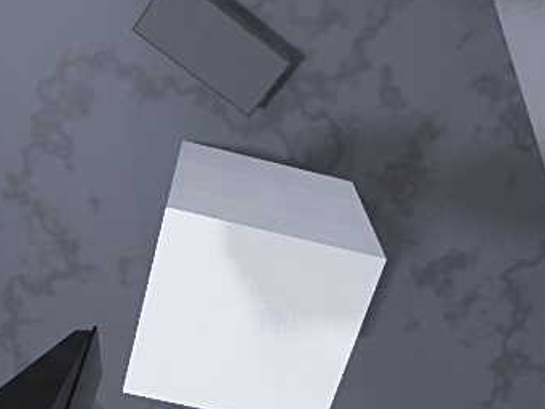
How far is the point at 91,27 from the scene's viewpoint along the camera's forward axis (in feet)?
0.66

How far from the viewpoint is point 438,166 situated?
222mm

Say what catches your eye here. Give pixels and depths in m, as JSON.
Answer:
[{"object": "block", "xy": [254, 289], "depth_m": 0.173}]

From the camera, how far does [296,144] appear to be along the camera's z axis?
217 mm

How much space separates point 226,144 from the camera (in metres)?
0.22

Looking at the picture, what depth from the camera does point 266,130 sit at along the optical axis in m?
0.21
